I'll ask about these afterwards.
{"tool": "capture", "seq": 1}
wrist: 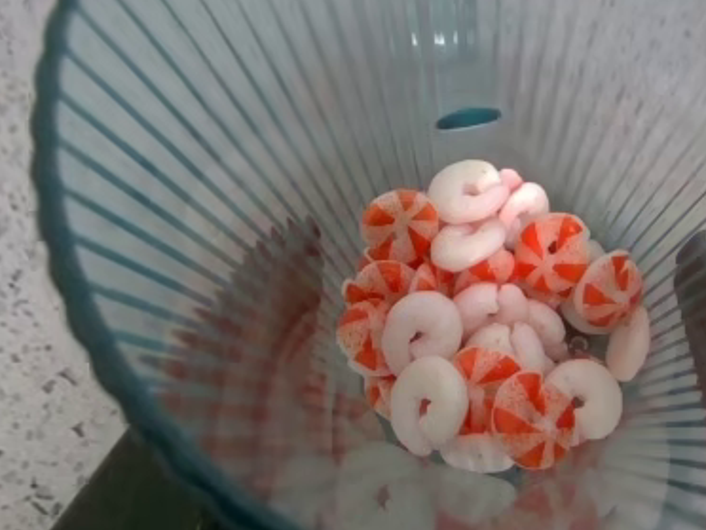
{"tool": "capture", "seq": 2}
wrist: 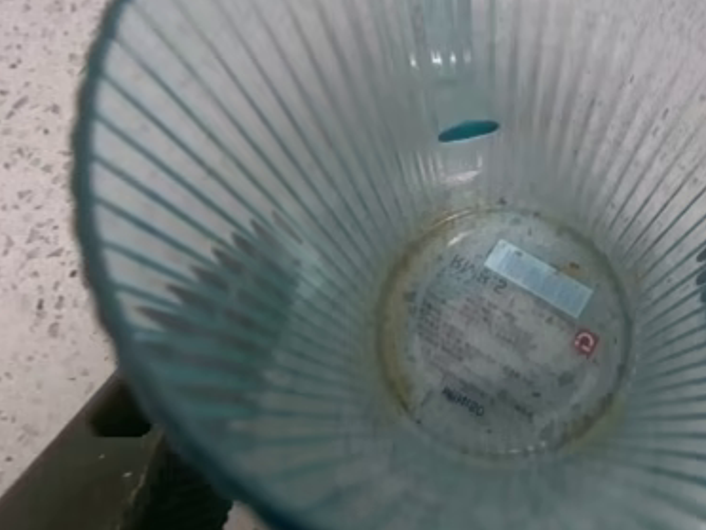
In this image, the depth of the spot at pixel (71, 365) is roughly 17 cm.
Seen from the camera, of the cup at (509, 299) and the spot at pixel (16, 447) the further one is the spot at pixel (16, 447).
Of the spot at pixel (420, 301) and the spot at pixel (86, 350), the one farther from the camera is the spot at pixel (86, 350).
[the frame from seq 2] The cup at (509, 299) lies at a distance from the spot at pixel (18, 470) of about 13 cm.
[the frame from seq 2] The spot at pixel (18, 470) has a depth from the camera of 17 cm.
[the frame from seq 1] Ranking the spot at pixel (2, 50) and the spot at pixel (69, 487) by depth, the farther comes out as the spot at pixel (2, 50).
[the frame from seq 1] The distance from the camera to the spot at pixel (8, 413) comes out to 17 cm.
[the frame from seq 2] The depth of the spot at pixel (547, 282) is 14 cm.
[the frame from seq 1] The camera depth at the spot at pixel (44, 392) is 17 cm.
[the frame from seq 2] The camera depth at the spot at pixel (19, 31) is 21 cm.
